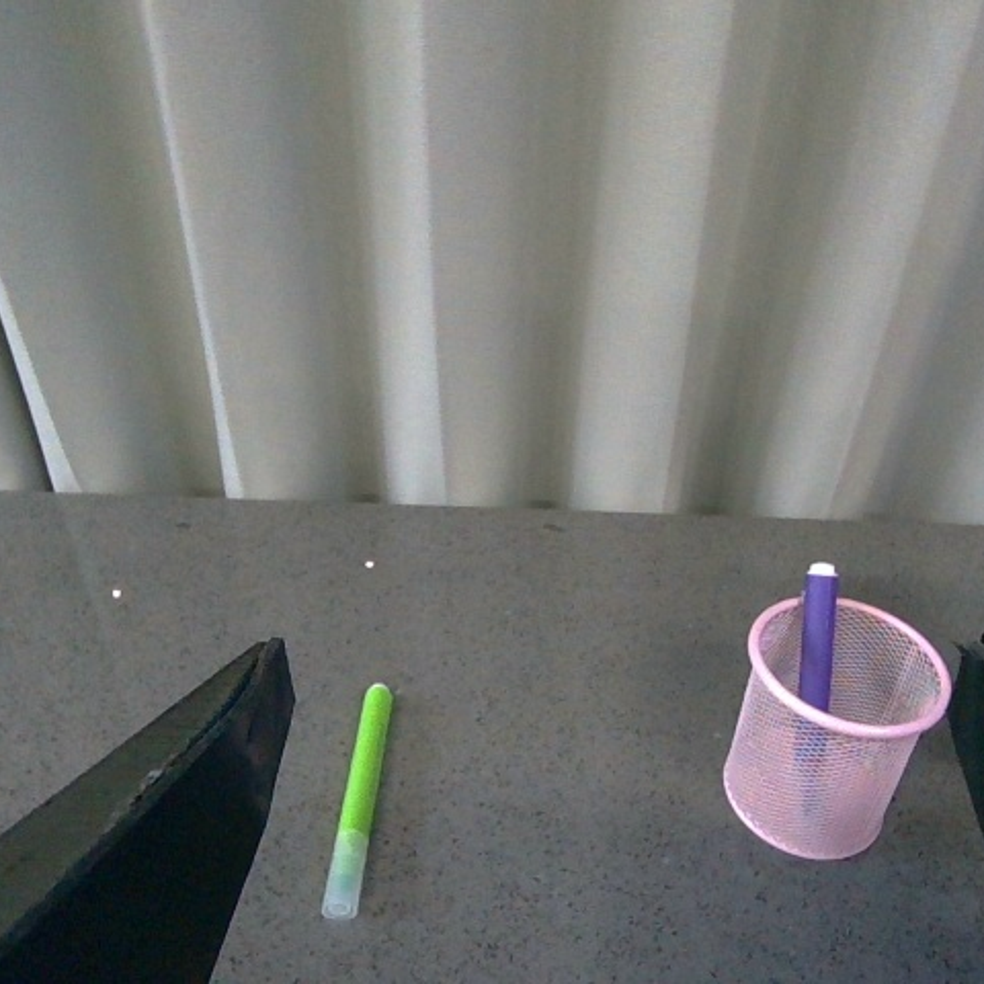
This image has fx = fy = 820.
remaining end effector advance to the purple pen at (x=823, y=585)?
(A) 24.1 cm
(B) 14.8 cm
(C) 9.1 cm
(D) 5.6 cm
A
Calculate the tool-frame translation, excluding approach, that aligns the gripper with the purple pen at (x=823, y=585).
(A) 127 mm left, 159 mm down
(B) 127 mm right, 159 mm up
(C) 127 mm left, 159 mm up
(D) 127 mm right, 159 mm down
D
